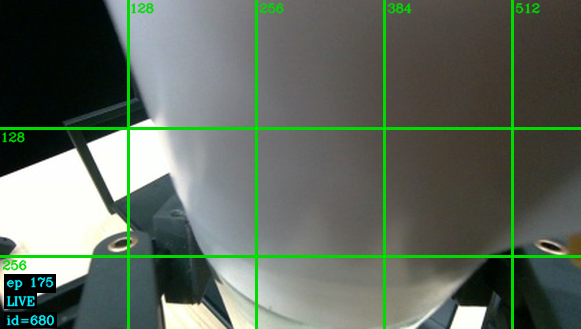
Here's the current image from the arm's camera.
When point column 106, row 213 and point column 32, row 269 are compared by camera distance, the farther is point column 106, row 213.
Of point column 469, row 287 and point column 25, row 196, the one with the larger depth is point column 25, row 196.
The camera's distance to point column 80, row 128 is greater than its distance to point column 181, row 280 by 0.24 metres.
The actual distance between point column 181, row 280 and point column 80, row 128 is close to 0.32 metres.
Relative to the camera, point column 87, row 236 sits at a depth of 0.36 metres.
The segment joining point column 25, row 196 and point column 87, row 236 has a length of 0.13 metres.
